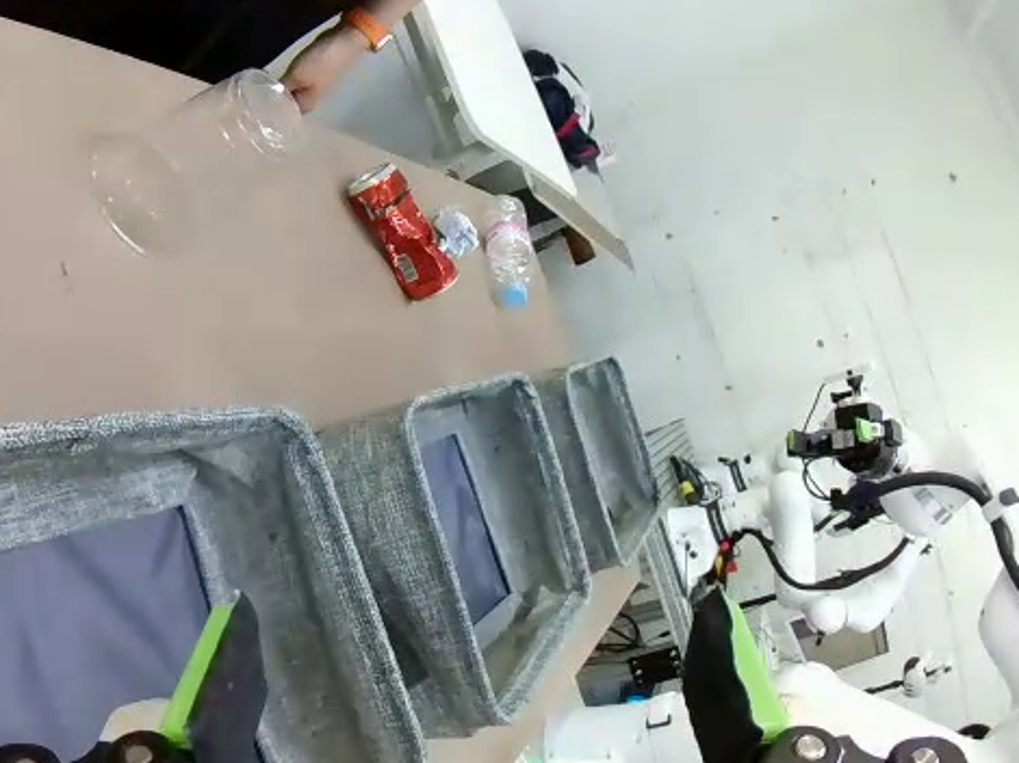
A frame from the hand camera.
Would you mind estimating how wide the crushed red can seen at (384, 202) is in centimeters?
Answer:
5.1 centimeters
Order the crushed red can seen at (384, 202) and the bottle seen at (504, 224) by distance to the camera: which is closest?
Answer:
the crushed red can
wondering how long the crushed red can seen at (384, 202) is
Give it in centimeters.
Answer:
12.6 centimeters
Give an estimate of the distance between the crushed red can seen at (384, 202) and the bottle seen at (504, 224). Give it in centimeters.
Answer:
32.0 centimeters
